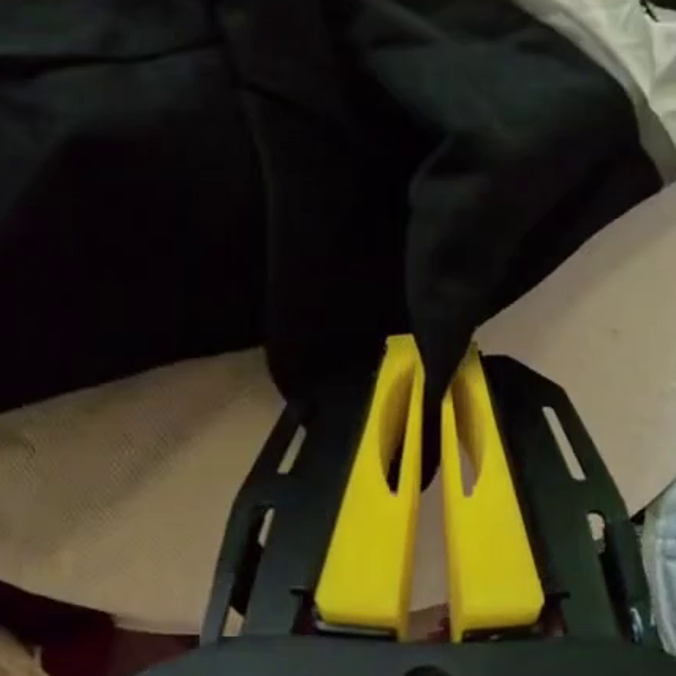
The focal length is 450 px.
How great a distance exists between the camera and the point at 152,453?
6.57 inches

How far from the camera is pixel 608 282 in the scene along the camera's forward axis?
258mm

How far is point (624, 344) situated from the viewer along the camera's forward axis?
0.868 ft

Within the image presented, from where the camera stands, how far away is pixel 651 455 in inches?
10.92

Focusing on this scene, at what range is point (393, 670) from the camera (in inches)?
1.81

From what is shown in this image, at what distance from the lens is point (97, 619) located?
0.154 m

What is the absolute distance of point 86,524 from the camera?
0.521 ft

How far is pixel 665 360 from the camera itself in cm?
28.5

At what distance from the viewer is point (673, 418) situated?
0.289 m
